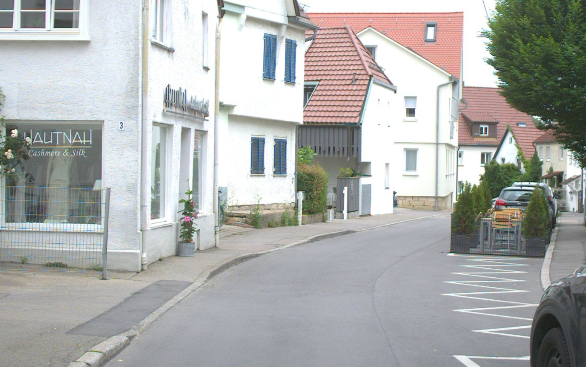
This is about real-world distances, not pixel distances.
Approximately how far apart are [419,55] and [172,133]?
169 ft

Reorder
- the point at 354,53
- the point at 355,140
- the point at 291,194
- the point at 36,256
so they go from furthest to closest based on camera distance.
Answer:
the point at 354,53
the point at 355,140
the point at 291,194
the point at 36,256

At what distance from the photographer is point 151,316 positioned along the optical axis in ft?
48.6

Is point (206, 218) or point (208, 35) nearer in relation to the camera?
point (206, 218)

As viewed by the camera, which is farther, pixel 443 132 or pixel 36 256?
pixel 443 132

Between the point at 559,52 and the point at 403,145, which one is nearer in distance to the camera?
the point at 559,52

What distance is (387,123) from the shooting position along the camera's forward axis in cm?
5569

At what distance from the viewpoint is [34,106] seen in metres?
20.1

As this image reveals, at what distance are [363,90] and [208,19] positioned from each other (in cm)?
2985

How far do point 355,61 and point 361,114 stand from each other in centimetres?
390

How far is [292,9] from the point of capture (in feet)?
124

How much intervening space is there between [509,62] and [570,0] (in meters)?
3.13

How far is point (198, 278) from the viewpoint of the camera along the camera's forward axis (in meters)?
19.5

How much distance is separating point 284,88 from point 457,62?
135 ft

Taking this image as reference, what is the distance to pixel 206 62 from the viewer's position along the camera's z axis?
2431 centimetres

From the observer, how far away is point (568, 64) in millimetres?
34232

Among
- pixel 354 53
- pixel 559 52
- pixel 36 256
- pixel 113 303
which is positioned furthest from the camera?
pixel 354 53

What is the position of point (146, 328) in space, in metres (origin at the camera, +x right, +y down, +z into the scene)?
(-1.55, 1.53, 13.70)

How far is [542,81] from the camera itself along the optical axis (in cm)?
3473

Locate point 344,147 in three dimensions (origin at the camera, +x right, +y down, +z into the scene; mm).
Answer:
(2158, -1480, 53692)

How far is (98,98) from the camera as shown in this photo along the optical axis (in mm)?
19927

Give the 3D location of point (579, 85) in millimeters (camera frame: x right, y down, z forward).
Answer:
(7582, -2569, 34377)

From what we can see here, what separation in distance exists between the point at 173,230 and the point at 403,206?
38992 millimetres
